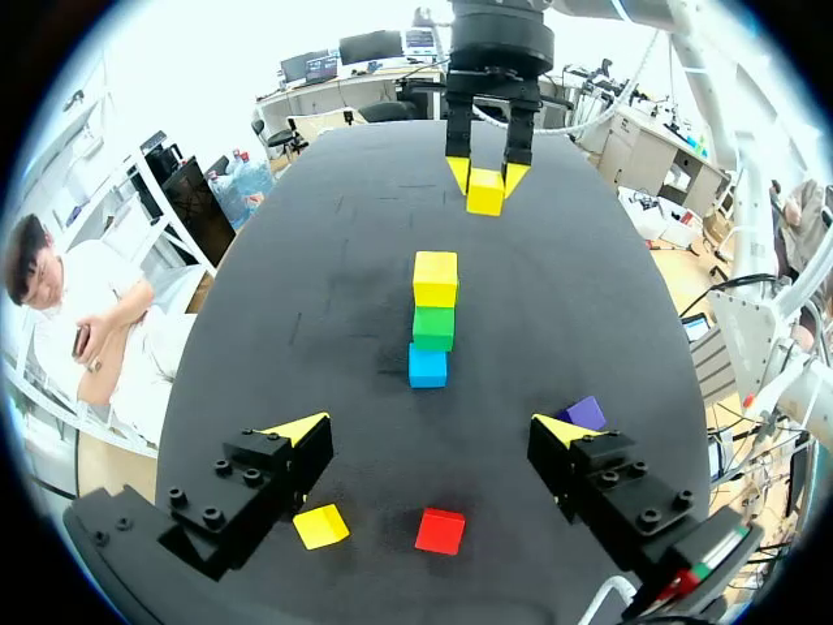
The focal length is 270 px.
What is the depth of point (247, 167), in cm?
138.7
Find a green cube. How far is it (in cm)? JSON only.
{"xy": [432, 322], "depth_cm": 20.5}
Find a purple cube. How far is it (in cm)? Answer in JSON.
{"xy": [586, 416], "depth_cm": 19.0}
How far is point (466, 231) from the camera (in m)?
0.345
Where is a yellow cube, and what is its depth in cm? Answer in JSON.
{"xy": [435, 267], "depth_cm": 19.6}
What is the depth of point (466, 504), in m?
0.185
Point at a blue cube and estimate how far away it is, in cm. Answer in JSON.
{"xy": [426, 365], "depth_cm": 21.9}
